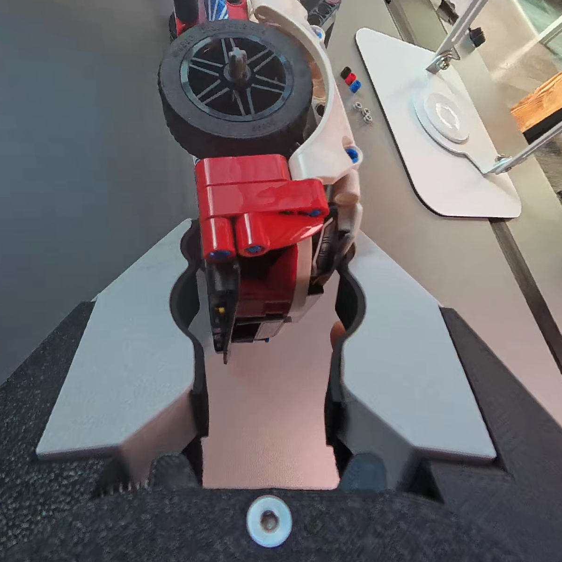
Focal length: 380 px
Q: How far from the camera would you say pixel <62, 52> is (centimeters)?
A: ~20.9 centimeters
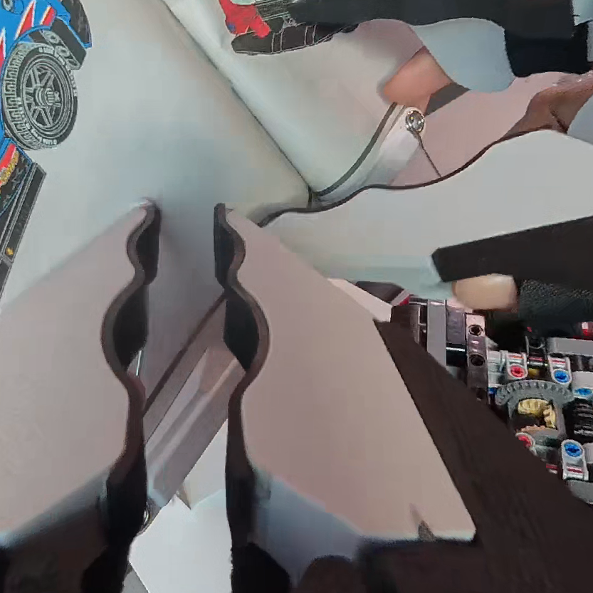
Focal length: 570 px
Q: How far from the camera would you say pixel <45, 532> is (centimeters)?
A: ~6.2 centimeters
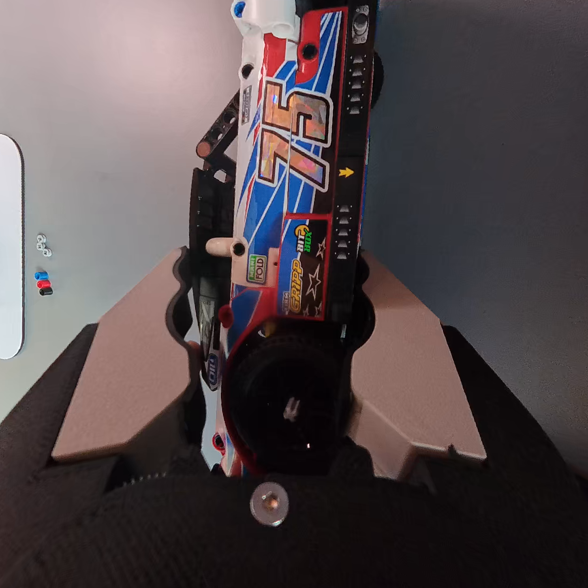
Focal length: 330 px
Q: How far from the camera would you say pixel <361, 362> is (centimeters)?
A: ~8.1 centimeters
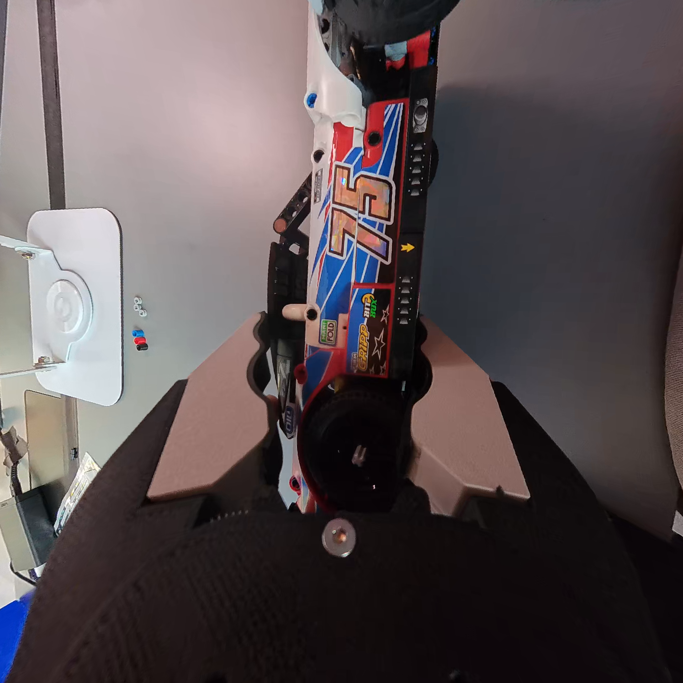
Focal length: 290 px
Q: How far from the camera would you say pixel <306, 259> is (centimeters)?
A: ~13.7 centimeters
